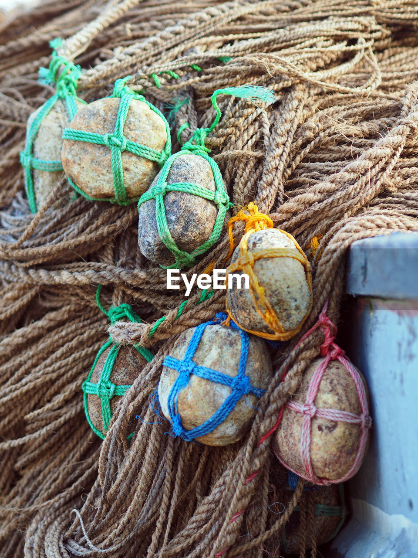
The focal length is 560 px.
Identify the larger of the orange knot at (251,222) and the speckled stone at (322,430). Answer in a sentence.
I'd go with the speckled stone.
Tell me how long the stone wrapped in pink twine at (328,413) is, end to end. Measure in meters. Answer in a sentence.
I make the stone wrapped in pink twine at (328,413) about 0.170 meters.
Tell which is farther away: the speckled stone at (322,430) or the orange knot at (251,222). Tell me briefly.
The orange knot, by depth.
